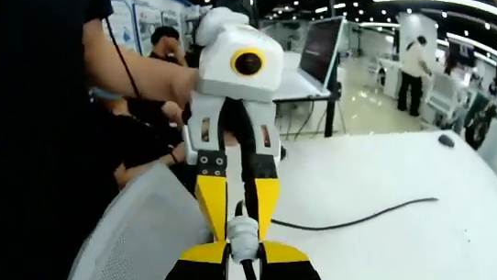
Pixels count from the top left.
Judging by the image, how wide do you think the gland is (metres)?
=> About 0.018 meters
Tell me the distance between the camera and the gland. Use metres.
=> About 0.108 meters
